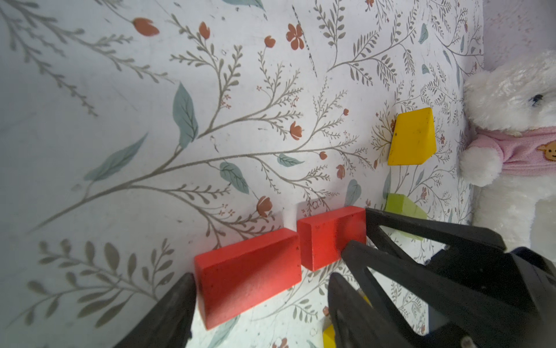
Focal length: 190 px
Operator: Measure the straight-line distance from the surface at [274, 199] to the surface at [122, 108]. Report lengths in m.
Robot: 0.089
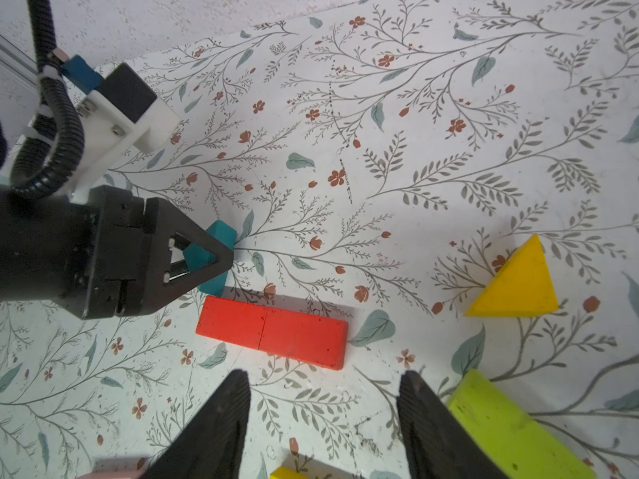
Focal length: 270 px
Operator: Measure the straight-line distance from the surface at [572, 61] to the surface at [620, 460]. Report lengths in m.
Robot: 0.256
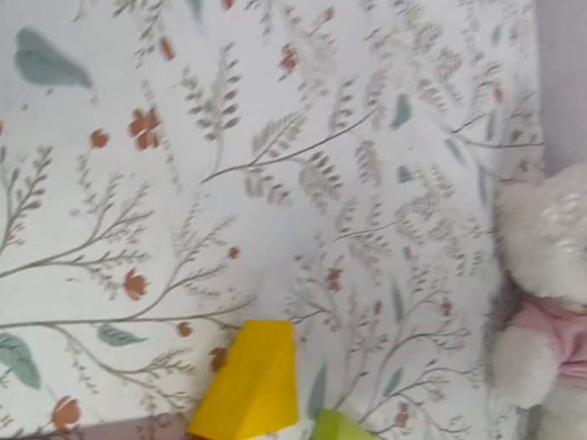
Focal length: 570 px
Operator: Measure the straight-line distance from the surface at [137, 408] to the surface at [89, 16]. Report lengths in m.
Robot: 0.140
